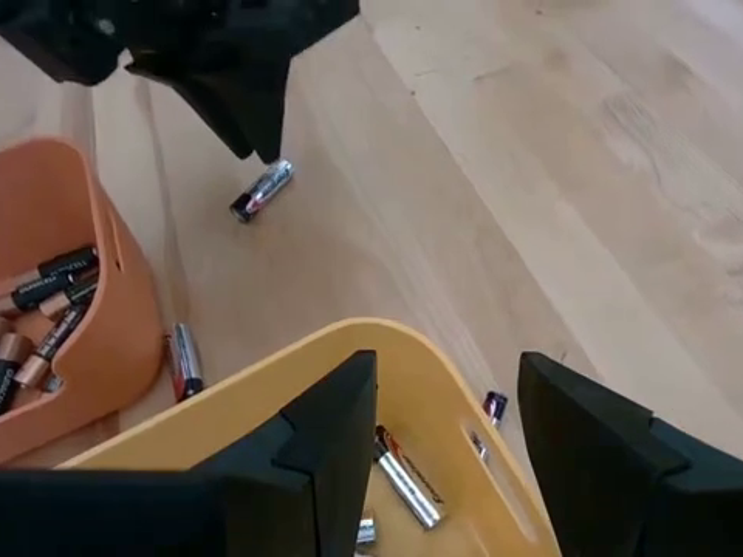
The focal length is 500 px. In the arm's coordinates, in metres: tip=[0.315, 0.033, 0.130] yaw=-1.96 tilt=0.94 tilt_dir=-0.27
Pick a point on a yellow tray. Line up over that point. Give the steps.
Yellow tray: pixel (496, 525)
Spot straight below the gripper: (472, 455)
Offset right in the picture ≈ 0.007 m
Offset up in the picture ≈ -0.019 m
Picture right, in the arm's axes = (cos(yaw), sin(yaw)) = (cos(-1.96), sin(-1.96)) = (-0.379, -0.925)
Picture up, in the arm's axes = (-sin(yaw), cos(yaw)) = (0.925, -0.379)
Move = offset right × picture right + offset up × picture up = 0.007 × (-0.379, -0.925) + (-0.019) × (0.925, -0.379) = (-0.020, 0.001) m
Target = tip + move = (0.315, 0.033) + (-0.020, 0.001) = (0.295, 0.034) m
Length of the move = √((-0.020)² + 0.001²) = 0.02002 m
Lined up before moving (within 0.02 m)? 0.02002 ≥ 0.02, so no
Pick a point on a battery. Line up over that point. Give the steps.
Battery: pixel (251, 201)
Spot straight below the gripper: (472, 455)
Offset right in the picture ≈ -0.131 m
Offset up in the picture ≈ 0.171 m
Picture right, in the arm's axes = (cos(yaw), sin(yaw)) = (cos(-1.96), sin(-1.96)) = (-0.379, -0.925)
Picture up, in the arm's axes = (-sin(yaw), cos(yaw)) = (0.925, -0.379)
Move = offset right × picture right + offset up × picture up = -0.131 × (-0.379, -0.925) + 0.171 × (0.925, -0.379) = (0.208, 0.056) m
Target = tip + move = (0.315, 0.033) + (0.208, 0.056) = (0.523, 0.089) m
Length of the move = √(0.208² + 0.056²) = 0.215 m
Lined up before moving (within 0.02 m)? 0.215 ≥ 0.02, so no
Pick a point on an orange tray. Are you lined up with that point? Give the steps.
Orange tray: pixel (17, 208)
Spot straight below the gripper: (472, 455)
Offset right in the picture ≈ -0.248 m
Offset up in the picture ≈ 0.145 m
Picture right, in the arm's axes = (cos(yaw), sin(yaw)) = (cos(-1.96), sin(-1.96)) = (-0.379, -0.925)
Picture up, in the arm's axes = (-sin(yaw), cos(yaw)) = (0.925, -0.379)
Move = offset right × picture right + offset up × picture up = -0.248 × (-0.379, -0.925) + 0.145 × (0.925, -0.379) = (0.228, 0.174) m
Target = tip + move = (0.315, 0.033) + (0.228, 0.174) = (0.543, 0.207) m
Length of the move = √(0.228² + 0.174²) = 0.287 m
Lined up (within 0.02 m)? 0.287 ≥ 0.02, so no
